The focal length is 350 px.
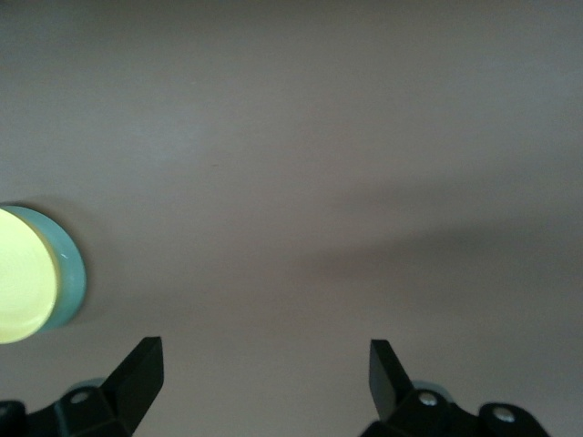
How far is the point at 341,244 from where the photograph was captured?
17.88 inches

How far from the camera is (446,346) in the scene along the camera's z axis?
0.472 meters

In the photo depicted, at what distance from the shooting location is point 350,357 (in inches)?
19.03

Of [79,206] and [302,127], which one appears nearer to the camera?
[302,127]

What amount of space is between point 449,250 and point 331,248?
0.150 meters

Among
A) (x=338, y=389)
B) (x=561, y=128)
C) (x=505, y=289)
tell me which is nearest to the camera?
(x=561, y=128)

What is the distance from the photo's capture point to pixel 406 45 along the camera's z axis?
408mm

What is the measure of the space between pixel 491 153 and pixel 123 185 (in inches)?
18.26

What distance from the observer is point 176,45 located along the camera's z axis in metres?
0.423

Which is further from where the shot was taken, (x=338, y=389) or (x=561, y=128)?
(x=338, y=389)

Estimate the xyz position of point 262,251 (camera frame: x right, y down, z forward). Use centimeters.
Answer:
(-4.1, 4.2, 46.3)

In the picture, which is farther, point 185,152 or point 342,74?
point 185,152

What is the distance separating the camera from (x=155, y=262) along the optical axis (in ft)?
1.554

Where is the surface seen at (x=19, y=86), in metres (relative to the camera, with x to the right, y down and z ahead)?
(-0.347, -0.168, 0.441)

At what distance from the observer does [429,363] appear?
1.568 feet

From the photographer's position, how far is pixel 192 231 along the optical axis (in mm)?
463

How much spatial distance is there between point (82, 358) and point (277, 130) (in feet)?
1.406

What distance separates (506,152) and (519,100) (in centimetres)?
6.1

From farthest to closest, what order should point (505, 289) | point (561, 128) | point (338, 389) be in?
point (338, 389) → point (505, 289) → point (561, 128)

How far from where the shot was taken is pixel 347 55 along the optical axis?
1.359 feet

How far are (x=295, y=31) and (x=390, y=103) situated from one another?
14.0cm

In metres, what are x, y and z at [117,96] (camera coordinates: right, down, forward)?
(-0.220, -0.155, 0.437)

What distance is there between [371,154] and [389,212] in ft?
0.250
